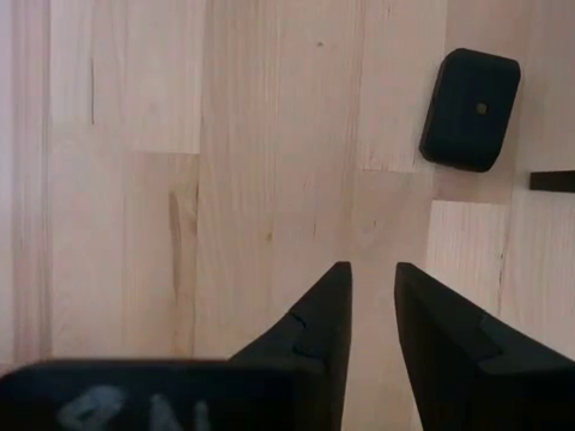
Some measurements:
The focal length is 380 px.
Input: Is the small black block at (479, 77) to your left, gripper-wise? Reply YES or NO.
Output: NO.
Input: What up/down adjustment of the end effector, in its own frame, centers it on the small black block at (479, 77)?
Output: Up by 5.3cm.
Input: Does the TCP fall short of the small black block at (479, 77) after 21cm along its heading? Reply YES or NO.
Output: NO.
